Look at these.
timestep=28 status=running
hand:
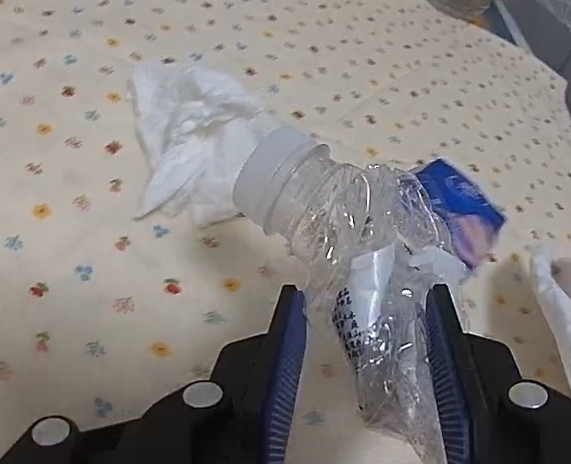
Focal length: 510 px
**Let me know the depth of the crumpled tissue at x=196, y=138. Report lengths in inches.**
9.0

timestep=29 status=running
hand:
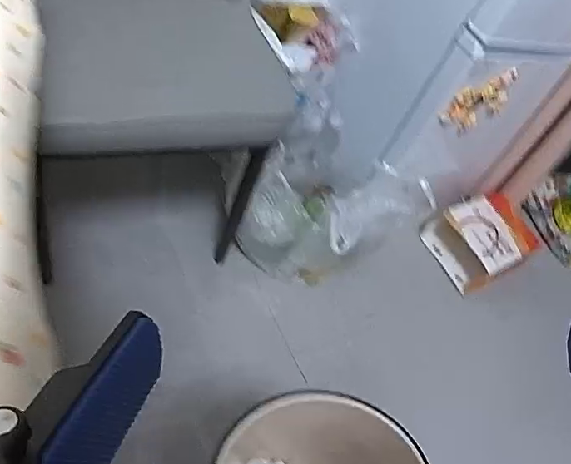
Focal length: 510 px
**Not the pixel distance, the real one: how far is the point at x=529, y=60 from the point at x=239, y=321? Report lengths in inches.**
31.5

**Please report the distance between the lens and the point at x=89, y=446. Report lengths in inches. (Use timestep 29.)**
3.3

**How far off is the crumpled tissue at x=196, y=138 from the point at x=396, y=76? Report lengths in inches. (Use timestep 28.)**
9.2

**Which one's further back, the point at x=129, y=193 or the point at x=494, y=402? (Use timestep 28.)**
point at x=129, y=193

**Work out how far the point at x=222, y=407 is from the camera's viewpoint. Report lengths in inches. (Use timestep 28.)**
3.1

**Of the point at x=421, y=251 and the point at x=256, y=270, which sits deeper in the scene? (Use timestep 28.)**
point at x=256, y=270

